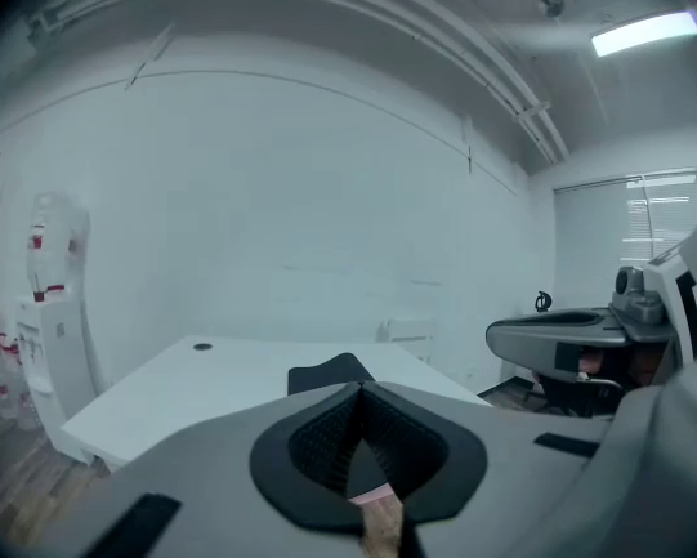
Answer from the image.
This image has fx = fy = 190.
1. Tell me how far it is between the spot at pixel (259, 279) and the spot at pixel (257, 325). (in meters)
0.219
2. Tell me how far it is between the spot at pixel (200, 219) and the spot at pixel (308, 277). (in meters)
0.586
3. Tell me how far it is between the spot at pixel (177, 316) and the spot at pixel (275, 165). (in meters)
0.859
